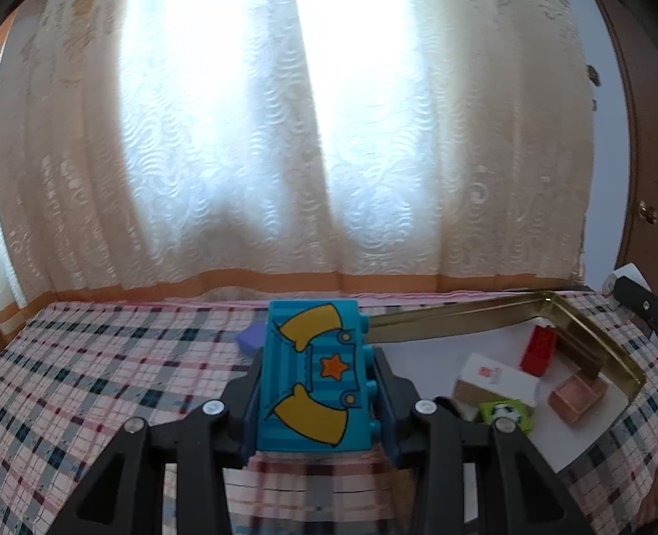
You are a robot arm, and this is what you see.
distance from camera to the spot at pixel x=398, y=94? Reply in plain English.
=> Looking through the camera, the spot at pixel x=398, y=94 is about 259 mm away.
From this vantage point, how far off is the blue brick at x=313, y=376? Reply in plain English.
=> The camera is separated from the blue brick at x=313, y=376 by 91 mm.
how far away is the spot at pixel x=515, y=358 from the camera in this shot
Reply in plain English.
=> The range from the camera to the spot at pixel x=515, y=358 is 237 mm.
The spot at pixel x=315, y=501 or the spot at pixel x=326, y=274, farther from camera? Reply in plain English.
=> In this photo, of the spot at pixel x=315, y=501 and the spot at pixel x=326, y=274, the more distant one is the spot at pixel x=326, y=274.
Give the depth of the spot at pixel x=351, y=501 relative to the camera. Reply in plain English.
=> In this image, the depth of the spot at pixel x=351, y=501 is roughly 131 mm.
